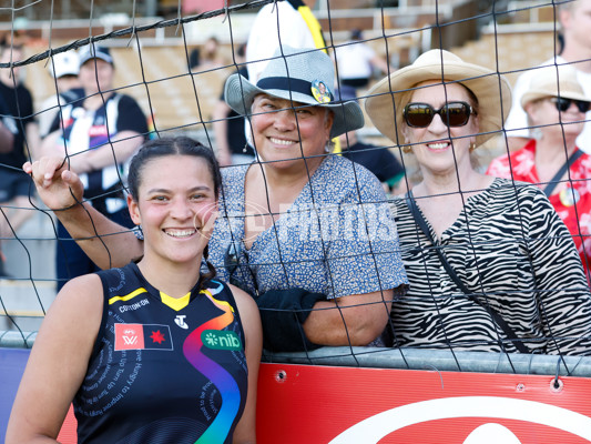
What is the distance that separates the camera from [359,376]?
2.27 meters

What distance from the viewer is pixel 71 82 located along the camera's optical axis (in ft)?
19.0

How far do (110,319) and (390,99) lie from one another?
1447mm

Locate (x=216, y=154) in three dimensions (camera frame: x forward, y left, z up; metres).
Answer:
(2.49, 0.25, 0.21)

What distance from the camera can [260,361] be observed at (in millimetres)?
2301

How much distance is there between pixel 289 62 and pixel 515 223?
3.05ft

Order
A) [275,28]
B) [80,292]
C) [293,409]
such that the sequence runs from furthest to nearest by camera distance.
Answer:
[275,28] → [293,409] → [80,292]

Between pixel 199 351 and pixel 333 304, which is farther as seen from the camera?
pixel 333 304

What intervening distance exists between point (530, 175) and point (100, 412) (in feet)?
7.68

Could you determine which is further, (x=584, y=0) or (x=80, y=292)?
(x=584, y=0)

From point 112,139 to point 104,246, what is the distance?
1.85m

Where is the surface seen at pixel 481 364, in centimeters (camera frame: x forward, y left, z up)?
(217, -52, -40)

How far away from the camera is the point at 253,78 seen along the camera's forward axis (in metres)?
3.71

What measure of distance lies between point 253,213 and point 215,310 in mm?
553

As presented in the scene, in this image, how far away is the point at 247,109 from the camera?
113 inches

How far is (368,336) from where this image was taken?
2375 millimetres

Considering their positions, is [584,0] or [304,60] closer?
[304,60]

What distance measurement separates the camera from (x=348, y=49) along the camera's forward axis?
9.93m

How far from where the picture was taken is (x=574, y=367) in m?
2.08

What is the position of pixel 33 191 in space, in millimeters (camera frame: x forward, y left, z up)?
(5867, 1963, 229)

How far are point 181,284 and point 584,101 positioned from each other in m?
2.29

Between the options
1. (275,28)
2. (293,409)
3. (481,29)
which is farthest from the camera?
(481,29)

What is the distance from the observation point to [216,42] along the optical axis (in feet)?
40.3
